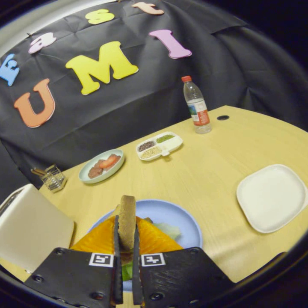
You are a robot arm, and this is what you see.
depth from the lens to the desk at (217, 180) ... 0.269 m
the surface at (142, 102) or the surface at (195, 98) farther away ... the surface at (142, 102)
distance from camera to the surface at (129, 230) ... 0.101 m
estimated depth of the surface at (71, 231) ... 0.214 m
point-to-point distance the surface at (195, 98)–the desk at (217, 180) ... 0.295 m
